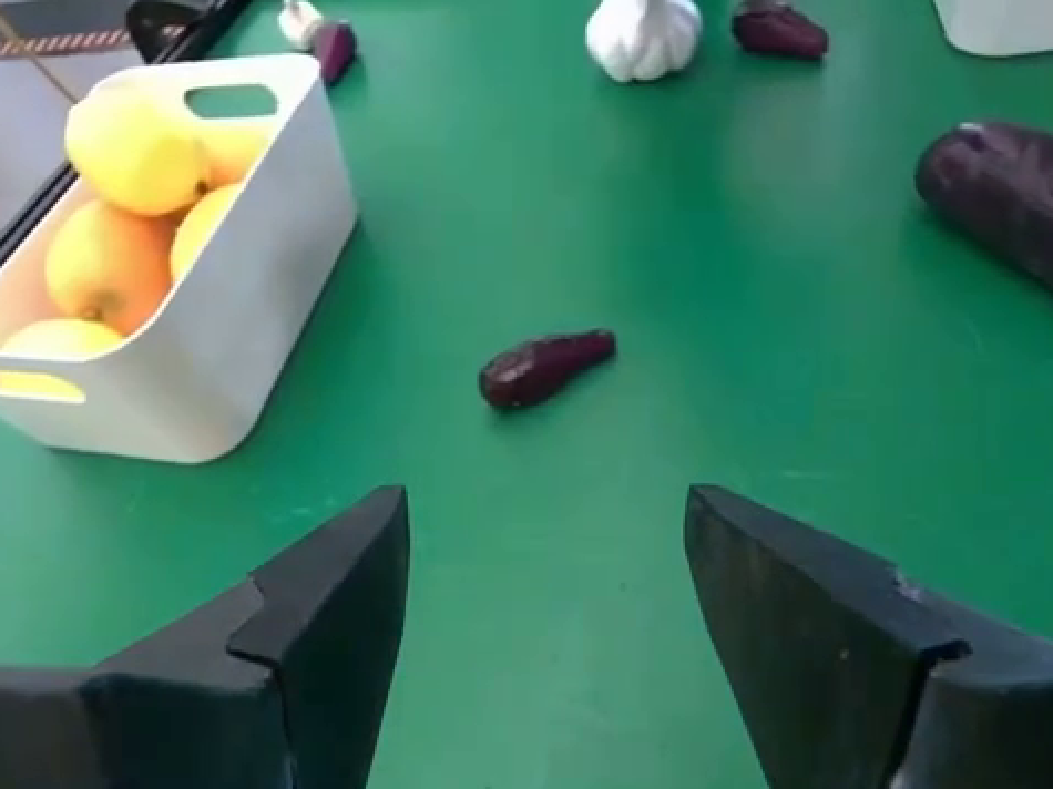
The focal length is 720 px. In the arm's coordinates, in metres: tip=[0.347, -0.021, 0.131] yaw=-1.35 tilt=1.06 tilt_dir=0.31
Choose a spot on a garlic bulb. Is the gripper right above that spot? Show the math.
Garlic bulb: pixel (650, 43)
Where the gripper would land: (596, 758)
Error right in the image ≈ 0.069 m
Error up in the image ≈ 0.348 m
Image right, in the arm's axes = (cos(yaw), sin(yaw)) = (cos(-1.35), sin(-1.35)) = (0.219, -0.976)
Image up, in the arm's axes = (-sin(yaw), cos(yaw)) = (0.976, 0.219)
Move = error right × image right + error up × image up = 0.069 × (0.219, -0.976) + 0.348 × (0.976, 0.219) = (0.355, 0.009) m
New position = tip + move = (0.347, -0.021) + (0.355, 0.009) = (0.702, -0.012) m
Distance to move = √(0.355² + 0.009²) = 0.355 m
Lined up (within 0.02 m)? 0.355 ≥ 0.02, so no
